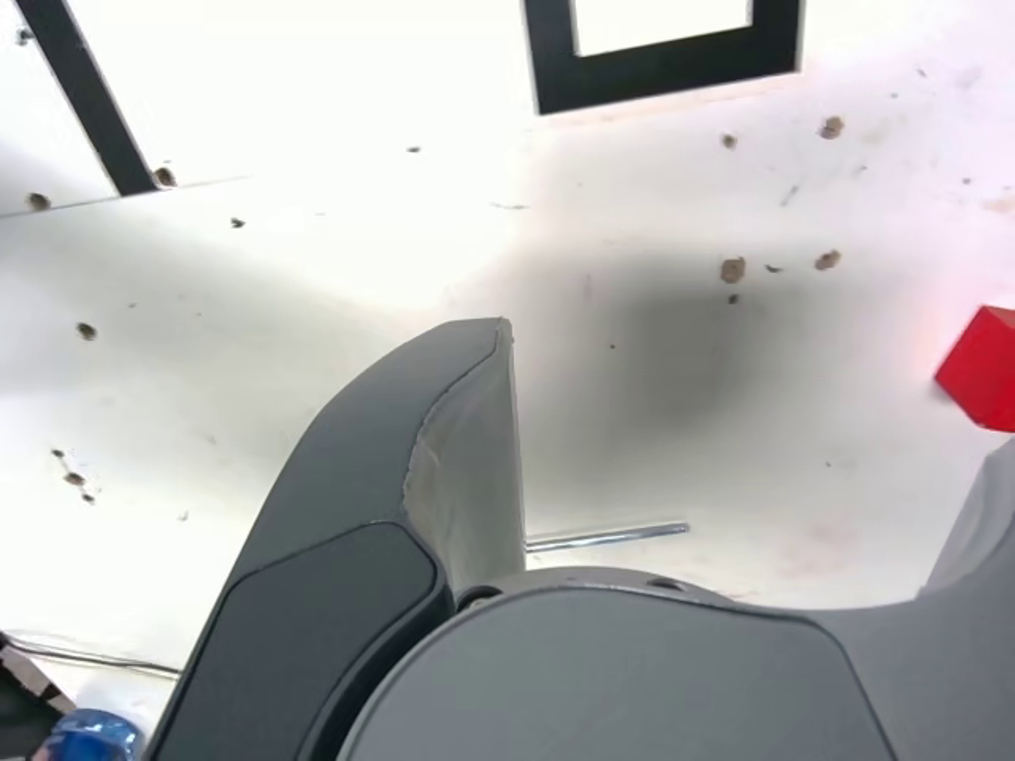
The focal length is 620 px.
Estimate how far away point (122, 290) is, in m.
0.301
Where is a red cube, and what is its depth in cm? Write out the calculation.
Position in the image: (977, 371)
Endpoints: (975, 317), (975, 420)
Size in the image = 420 − 317 = 103 px
Physical size ≈ 4.7 cm
Depth = focal length × physical size ÷ size in the image = 620 × 4.7 ÷ 103 = 28.3 cm
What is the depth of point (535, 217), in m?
0.266
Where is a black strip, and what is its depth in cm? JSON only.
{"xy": [121, 149], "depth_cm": 26.2}
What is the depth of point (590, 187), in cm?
25.7
